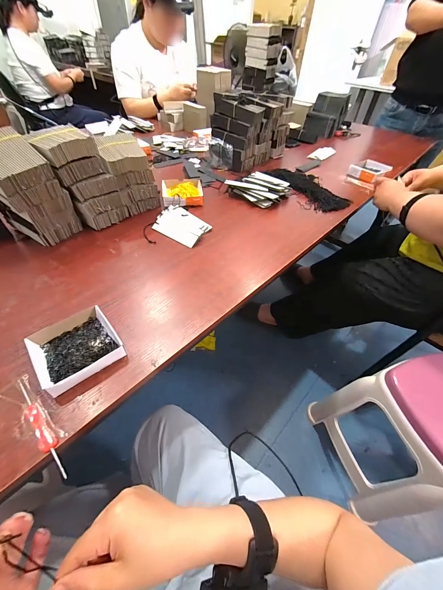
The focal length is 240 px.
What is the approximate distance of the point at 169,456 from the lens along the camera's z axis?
1.503 feet

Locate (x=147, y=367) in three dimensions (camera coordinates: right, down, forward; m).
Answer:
(-0.108, 0.106, 0.353)

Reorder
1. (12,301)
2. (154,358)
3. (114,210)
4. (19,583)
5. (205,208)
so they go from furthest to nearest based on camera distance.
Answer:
(205,208) > (114,210) > (12,301) > (154,358) > (19,583)

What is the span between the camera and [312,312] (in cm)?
114.1

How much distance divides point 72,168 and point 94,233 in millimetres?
136

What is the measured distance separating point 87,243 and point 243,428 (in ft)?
2.66

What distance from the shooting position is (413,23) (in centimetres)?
106.4

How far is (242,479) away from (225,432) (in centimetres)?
48.1

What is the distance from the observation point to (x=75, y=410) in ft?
1.00

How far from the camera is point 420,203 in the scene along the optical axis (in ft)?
2.01

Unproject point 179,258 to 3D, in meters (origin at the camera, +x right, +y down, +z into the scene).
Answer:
(-0.091, -0.078, 0.516)

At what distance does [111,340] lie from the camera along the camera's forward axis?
0.38m

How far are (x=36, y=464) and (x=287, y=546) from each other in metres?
0.28

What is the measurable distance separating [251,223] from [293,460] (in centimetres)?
86.2

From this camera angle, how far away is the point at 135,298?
0.44 m

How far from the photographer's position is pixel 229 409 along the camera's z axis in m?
0.94

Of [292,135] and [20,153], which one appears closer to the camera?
[20,153]

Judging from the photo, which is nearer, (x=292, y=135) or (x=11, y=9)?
(x=292, y=135)

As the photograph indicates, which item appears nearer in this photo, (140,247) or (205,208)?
(140,247)

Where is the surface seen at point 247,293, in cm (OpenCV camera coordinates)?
(4.9, -0.3, 46.2)

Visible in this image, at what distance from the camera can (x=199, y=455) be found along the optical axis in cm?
44.3

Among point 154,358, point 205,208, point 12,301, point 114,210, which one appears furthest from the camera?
point 205,208

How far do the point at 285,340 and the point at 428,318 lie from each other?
2.192 ft
